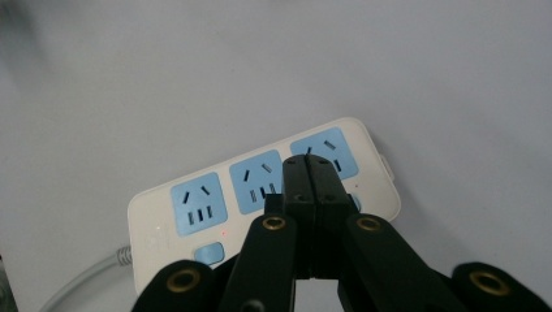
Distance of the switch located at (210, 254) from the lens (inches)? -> 6.6 in
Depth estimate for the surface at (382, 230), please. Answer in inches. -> 2.7 in
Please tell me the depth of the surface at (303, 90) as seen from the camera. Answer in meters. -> 0.226 m
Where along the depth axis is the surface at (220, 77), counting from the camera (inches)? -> 9.7 in
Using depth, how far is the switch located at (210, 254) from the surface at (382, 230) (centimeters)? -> 12.5 cm
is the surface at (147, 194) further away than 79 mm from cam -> Yep
